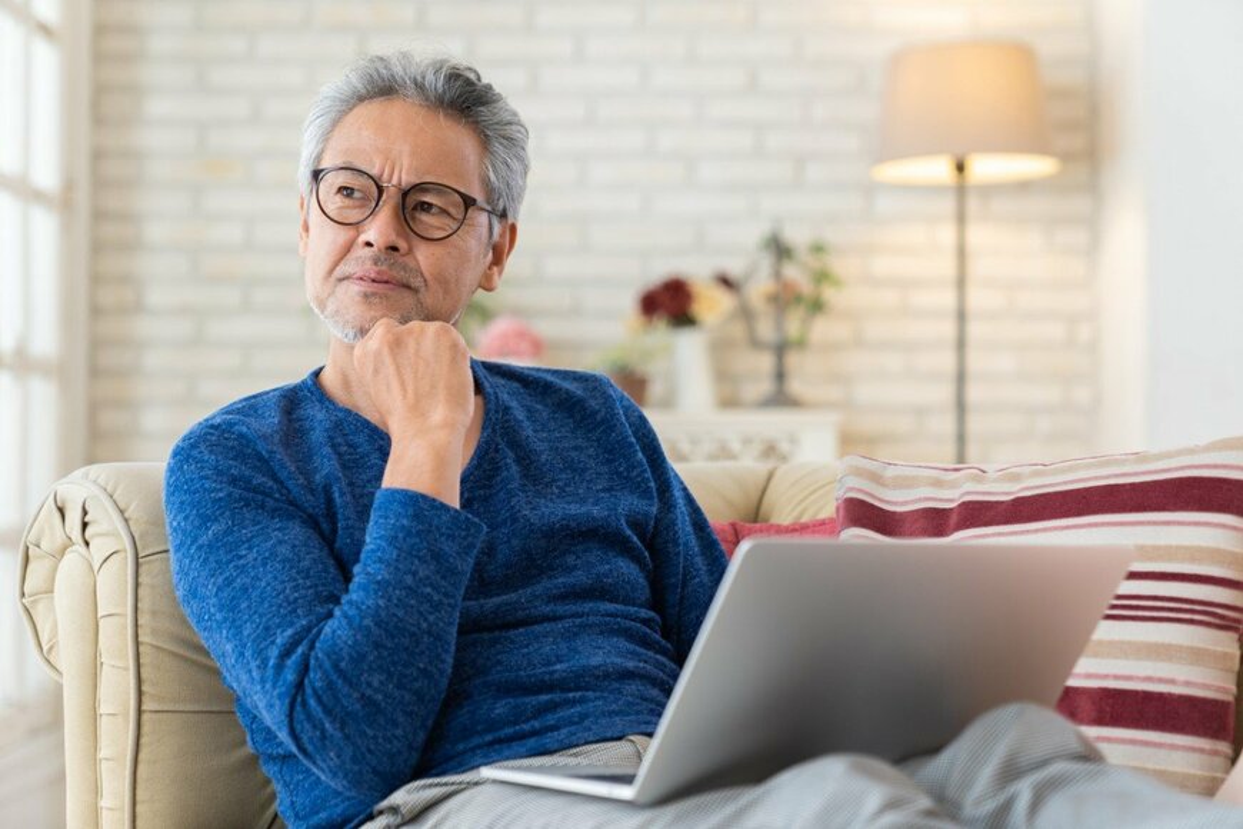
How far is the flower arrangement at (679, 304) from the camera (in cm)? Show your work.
Edges: (636, 301), (734, 301)
Actual size ≈ 25.6 cm
Apparent size = 734 - 636 = 98 px
Focal length ≈ 1500 px
Distance = focal length * actual size / apparent size = 1500 * 25.6 / 98 = 391.8 cm
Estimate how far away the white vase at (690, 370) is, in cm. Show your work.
Edges: (690, 327), (696, 413)
Actual size ≈ 22.7 cm
Apparent size = sqrt((696 - 690)^2 + (413 - 327)^2) = 86 px
Distance = focal length * actual size / apparent size = 1500 * 22.7 / 86 = 395.9 cm
